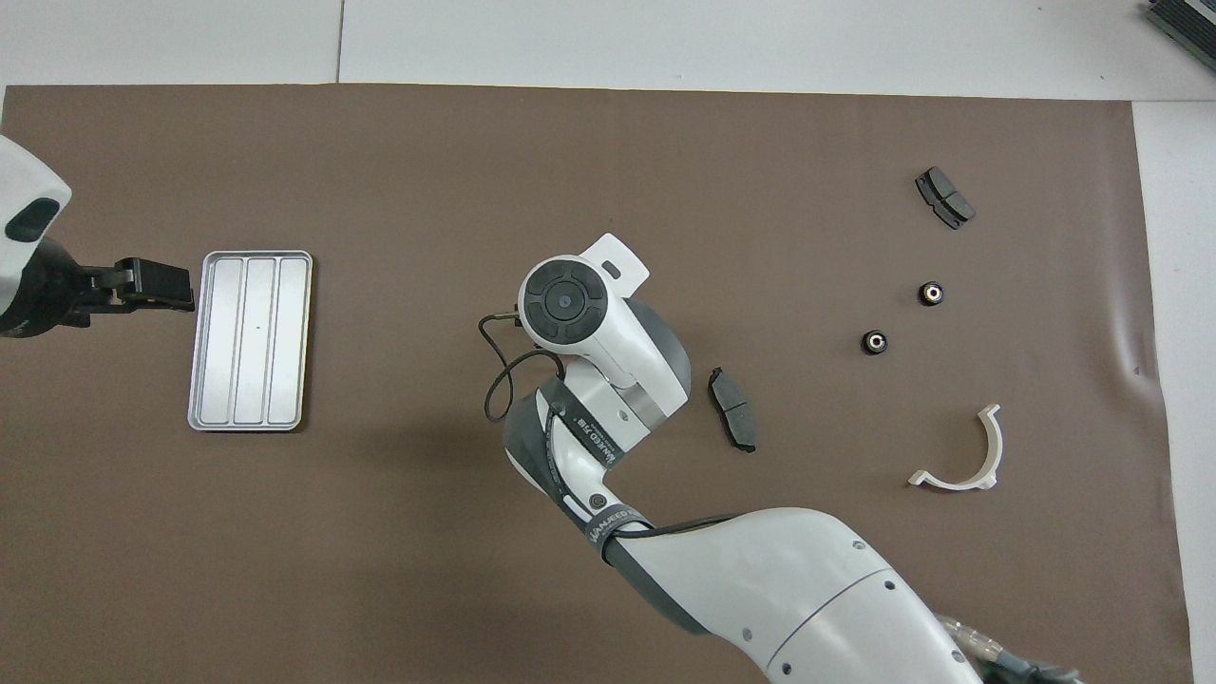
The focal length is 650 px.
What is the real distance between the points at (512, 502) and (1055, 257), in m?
0.811
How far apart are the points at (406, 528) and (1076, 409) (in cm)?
90.1
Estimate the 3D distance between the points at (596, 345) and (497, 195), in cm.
44.7
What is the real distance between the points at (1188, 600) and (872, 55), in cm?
84.5
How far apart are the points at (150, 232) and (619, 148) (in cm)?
65.8
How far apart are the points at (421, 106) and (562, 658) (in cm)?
77.0
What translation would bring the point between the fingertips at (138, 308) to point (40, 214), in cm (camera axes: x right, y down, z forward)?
6.8, -4.8, -17.8
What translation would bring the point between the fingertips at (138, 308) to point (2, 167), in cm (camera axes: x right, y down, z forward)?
5.5, -7.4, -18.8
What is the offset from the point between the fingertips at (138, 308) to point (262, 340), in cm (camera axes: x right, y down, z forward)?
-4.1, 2.8, 28.5
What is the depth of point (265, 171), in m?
0.907
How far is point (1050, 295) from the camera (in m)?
0.890
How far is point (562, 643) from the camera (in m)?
0.824
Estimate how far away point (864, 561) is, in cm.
41.9
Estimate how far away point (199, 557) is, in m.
0.825
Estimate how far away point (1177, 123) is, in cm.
92.7
